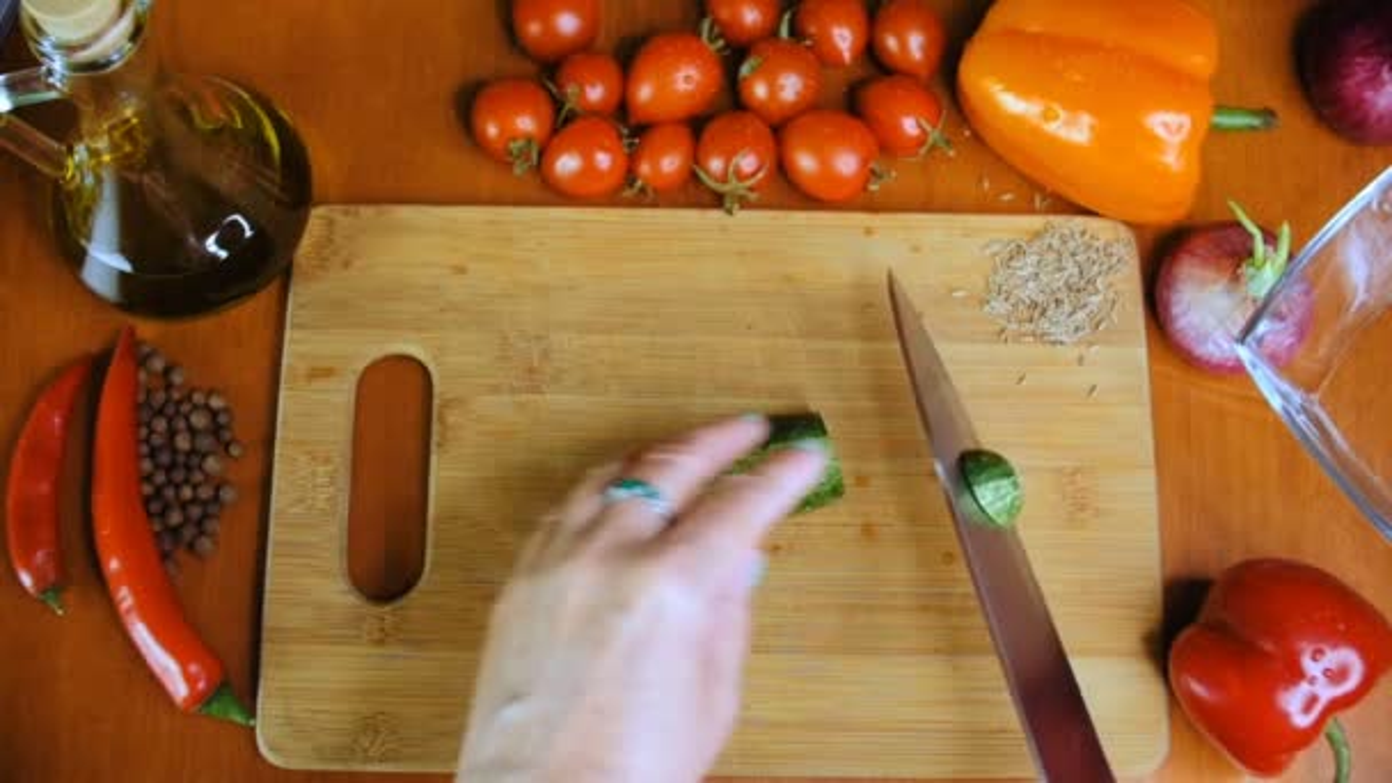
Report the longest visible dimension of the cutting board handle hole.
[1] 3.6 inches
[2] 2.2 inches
[1] 3.6 inches
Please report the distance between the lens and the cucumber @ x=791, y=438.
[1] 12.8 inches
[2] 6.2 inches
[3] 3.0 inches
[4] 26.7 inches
[4] 26.7 inches
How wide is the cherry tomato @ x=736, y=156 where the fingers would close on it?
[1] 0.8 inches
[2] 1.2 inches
[2] 1.2 inches
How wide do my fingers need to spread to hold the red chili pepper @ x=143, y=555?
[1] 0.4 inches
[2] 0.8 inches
[2] 0.8 inches
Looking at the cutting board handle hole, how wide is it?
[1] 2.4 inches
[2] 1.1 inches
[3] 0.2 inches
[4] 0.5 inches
[2] 1.1 inches
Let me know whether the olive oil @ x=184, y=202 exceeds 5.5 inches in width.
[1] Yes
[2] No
[2] No
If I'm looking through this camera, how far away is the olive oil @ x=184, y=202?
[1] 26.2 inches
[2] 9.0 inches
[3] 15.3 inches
[1] 26.2 inches
